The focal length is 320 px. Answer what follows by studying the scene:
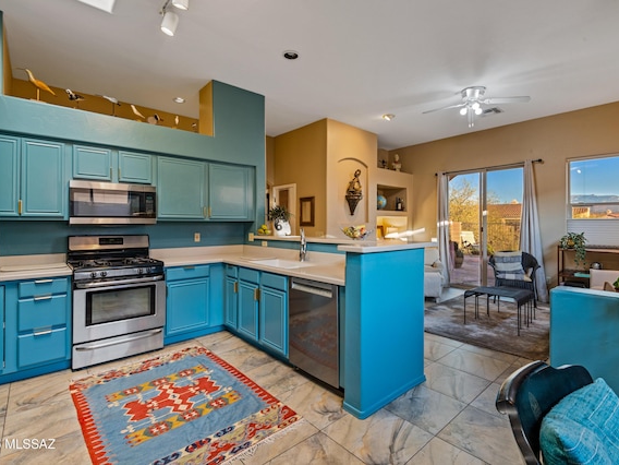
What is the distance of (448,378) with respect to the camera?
8.98 ft

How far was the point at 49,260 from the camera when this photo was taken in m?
3.31

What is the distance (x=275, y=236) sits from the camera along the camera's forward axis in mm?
4029

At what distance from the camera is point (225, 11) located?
265 centimetres

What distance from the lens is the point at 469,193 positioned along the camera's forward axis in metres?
6.39

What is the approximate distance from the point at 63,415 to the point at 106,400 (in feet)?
0.83

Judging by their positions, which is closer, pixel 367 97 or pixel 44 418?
pixel 44 418

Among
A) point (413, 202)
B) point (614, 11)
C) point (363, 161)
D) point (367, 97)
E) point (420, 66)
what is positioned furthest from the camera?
point (413, 202)

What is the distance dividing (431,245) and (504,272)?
298cm

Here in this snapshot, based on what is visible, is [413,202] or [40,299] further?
[413,202]

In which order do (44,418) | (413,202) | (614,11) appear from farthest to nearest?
(413,202) → (614,11) → (44,418)

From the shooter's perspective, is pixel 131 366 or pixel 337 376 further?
pixel 131 366

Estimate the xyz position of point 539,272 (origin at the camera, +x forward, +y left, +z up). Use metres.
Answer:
(5.31, -3.82, -0.66)

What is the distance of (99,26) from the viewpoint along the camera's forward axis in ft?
9.38

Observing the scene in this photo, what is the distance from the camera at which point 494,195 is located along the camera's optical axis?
6034 millimetres

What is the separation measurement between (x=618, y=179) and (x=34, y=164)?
7.30m

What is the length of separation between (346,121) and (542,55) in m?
2.81

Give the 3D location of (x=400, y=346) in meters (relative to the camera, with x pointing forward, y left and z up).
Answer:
(2.45, -0.69, -0.87)

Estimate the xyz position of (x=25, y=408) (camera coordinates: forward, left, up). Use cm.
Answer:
(230, 202, -125)

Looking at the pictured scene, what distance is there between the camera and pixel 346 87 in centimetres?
415

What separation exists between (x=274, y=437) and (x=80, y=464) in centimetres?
106

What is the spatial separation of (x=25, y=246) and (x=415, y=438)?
3832 mm

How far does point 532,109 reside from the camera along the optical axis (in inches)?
194
